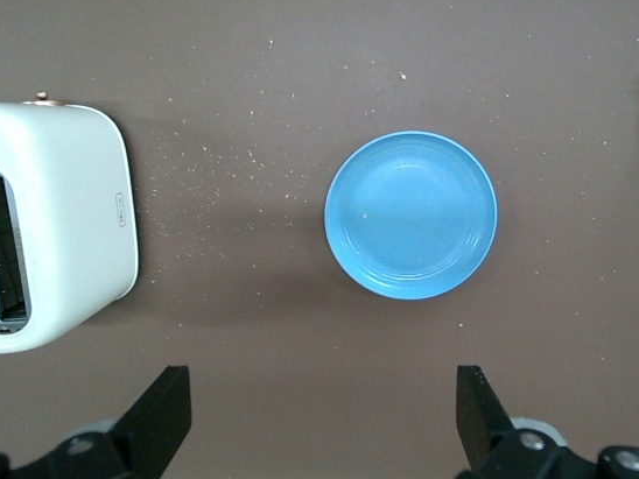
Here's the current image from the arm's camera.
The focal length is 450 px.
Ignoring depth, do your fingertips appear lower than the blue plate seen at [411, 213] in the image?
Yes
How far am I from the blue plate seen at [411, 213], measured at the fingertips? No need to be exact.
Roughly 15 inches
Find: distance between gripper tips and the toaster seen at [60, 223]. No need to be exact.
Roughly 14 inches
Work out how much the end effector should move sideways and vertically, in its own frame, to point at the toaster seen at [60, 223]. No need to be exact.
10 inches left and 1 inch up
